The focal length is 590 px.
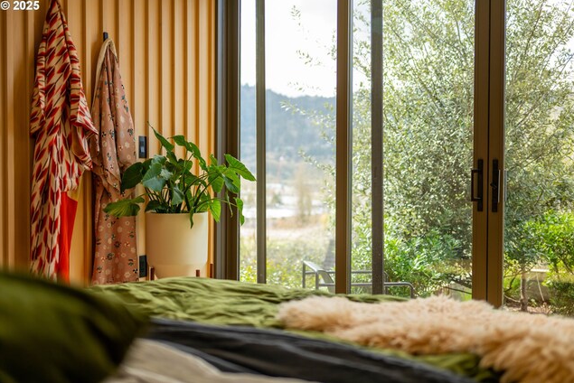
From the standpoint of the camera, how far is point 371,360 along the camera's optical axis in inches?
44.4

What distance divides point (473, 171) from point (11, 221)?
8.38 feet

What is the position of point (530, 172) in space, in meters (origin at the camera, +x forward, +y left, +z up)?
(2.97, -1.23, 0.09)

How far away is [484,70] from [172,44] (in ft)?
7.56

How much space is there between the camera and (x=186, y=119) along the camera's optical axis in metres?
4.43

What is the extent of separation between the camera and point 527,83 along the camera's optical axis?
9.75 feet

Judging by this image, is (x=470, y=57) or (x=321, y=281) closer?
(x=470, y=57)

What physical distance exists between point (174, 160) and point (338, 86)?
1199 millimetres

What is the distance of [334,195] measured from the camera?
3957 millimetres

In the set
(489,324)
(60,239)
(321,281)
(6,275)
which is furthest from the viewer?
(321,281)

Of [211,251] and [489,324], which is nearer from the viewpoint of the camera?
[489,324]

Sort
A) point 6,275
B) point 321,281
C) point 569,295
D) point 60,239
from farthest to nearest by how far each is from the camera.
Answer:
1. point 321,281
2. point 60,239
3. point 569,295
4. point 6,275

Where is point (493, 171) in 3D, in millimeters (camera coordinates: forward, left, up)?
(3062, -1075, 106)

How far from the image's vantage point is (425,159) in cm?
337

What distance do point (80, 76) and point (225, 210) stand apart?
5.15 feet

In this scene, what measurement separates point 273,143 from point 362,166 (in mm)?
881

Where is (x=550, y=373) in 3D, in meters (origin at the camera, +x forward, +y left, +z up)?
(1.02, -0.46, -0.32)

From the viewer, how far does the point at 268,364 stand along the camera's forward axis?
3.74 feet

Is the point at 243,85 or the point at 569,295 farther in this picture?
the point at 243,85

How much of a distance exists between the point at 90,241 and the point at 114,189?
0.37 meters

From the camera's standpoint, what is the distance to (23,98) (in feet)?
11.0

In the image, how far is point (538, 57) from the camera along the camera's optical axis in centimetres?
293

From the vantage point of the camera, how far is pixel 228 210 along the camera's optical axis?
4.68m
